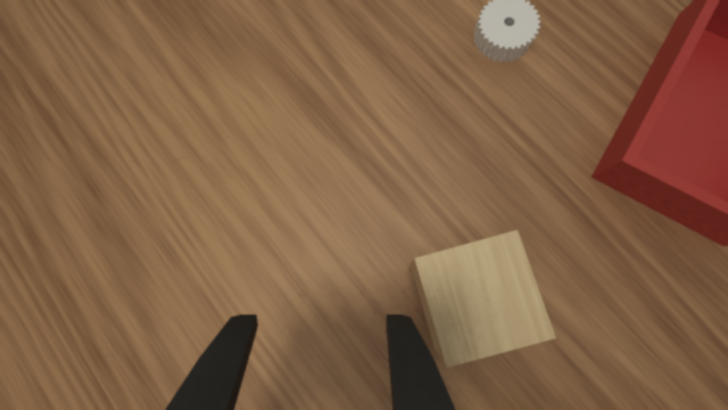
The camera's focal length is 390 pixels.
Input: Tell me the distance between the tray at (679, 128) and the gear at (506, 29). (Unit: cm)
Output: 12.0 centimeters.
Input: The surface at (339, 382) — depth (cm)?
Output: 22.6 centimeters.
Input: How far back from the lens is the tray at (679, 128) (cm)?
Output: 23.8 centimeters.
